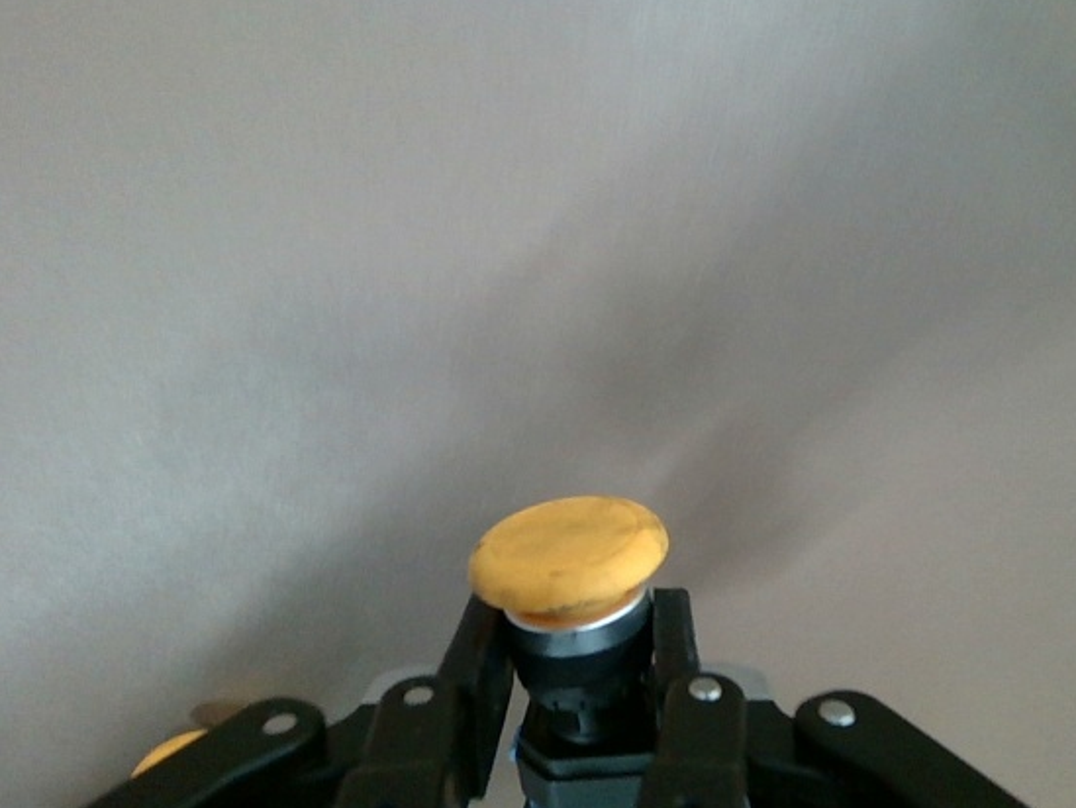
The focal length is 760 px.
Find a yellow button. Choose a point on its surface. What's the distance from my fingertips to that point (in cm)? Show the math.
Where the fingertips would meet: at (580, 628), depth ≈ 16.4 cm
Yellow button: at (569, 561), depth ≈ 13.8 cm
Forward = object depth − fingertip depth = 13.8 − 16.4 = -2.6 cm
Right of the fingertips ≈ 0.0 cm
Down from the fingertips ≈ -2.2 cm
Straight-line distance = √(forward² + right² + down²) = √((-2.6)² + 0.0² + (-2.2)²) = 3.4 cm
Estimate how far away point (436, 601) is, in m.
0.234
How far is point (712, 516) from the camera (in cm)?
23.2
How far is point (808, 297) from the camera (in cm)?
21.7
